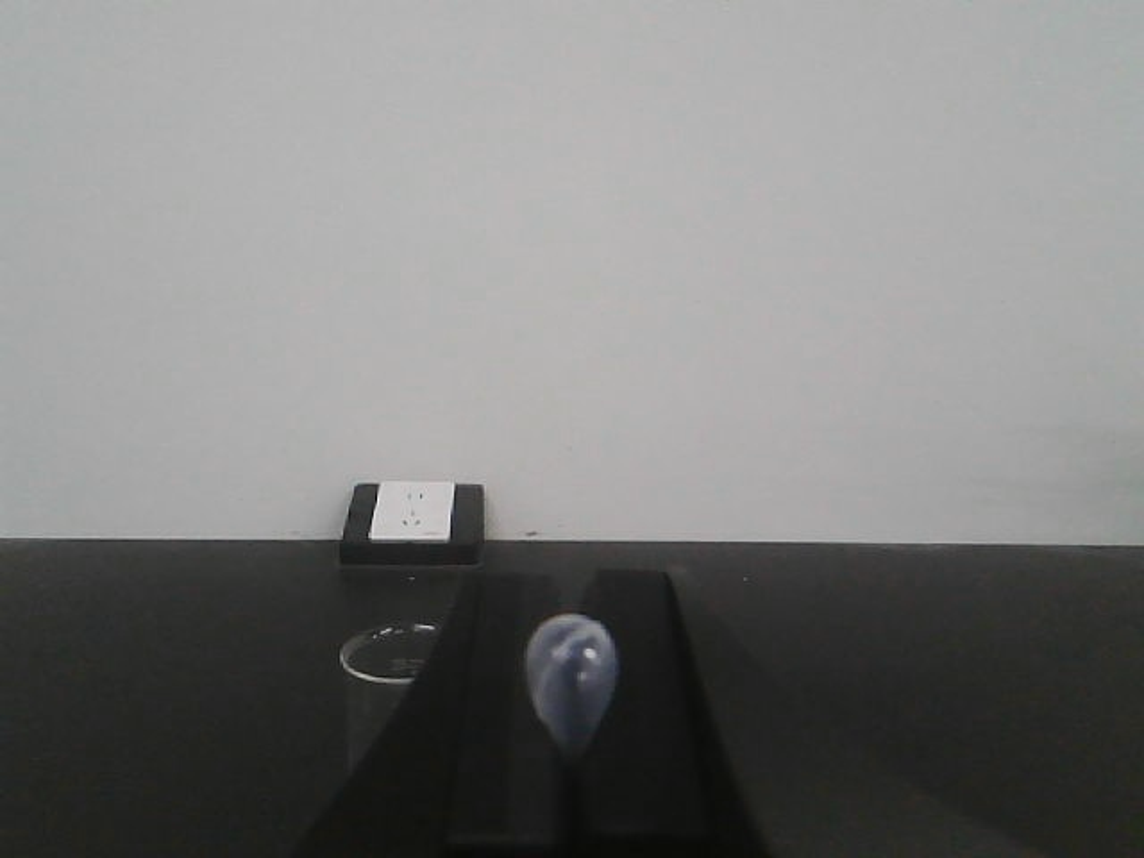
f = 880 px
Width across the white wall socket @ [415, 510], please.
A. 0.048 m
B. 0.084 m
B. 0.084 m
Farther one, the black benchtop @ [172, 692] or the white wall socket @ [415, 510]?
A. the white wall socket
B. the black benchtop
A. the white wall socket
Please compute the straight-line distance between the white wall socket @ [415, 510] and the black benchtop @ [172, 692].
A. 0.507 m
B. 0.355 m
B. 0.355 m
